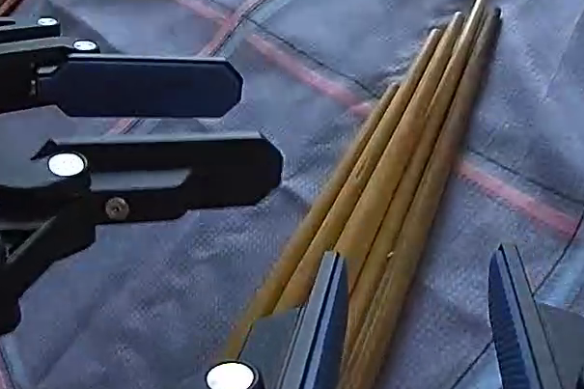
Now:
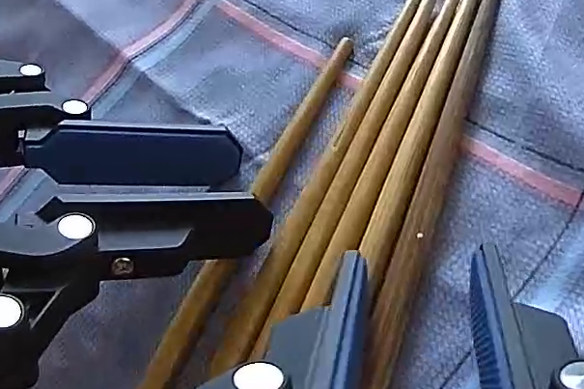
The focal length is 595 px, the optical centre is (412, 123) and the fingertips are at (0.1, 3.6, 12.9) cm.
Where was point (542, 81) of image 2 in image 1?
[547, 117]
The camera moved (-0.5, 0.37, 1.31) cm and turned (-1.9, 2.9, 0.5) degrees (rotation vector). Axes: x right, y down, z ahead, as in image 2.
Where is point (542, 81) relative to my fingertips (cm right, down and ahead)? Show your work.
Match in image 1: (547, 117)
Lens distortion: small
With the camera's turn undone = (547, 117) rotated by (1.9, -2.9, -0.5) degrees = (516, 96)
Shift in x = 516 − 542 = -26 px
Pixels from centre = 516 − 412 = 104 px
Depth = (focal length × move right − pixels from centre × move ahead) / shift = (595 × (-0.5) − 104 × 1.31) / (-26) = (-297.5 − 136.24) / (-26) = -433.74 / (-26) = 16.7 cm
Right of the camera = (x − centre x) × depth / focal length = (542 − 412) × 16.7 / 595 = 3.6 cm
Down from the camera = (y − centre y) × depth / focal length = (81 − 123) × 16.7 / 595 = -1.2 cm
Offset = (right, down, depth) − fingertips = (3.6, -1.2, 16.7) − (0.1, 3.6, 12.9) = (3.5, -4.8, 3.8) cm
Between the fingers? no
